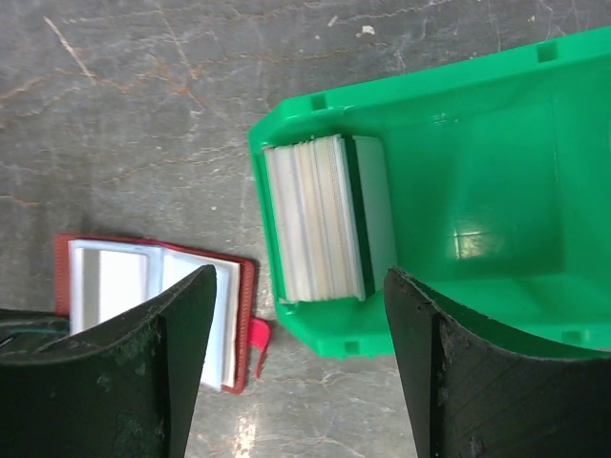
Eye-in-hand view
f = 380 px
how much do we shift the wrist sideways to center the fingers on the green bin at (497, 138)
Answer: Right: 11.6 centimetres.
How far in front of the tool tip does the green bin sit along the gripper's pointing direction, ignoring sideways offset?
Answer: 9.5 centimetres.
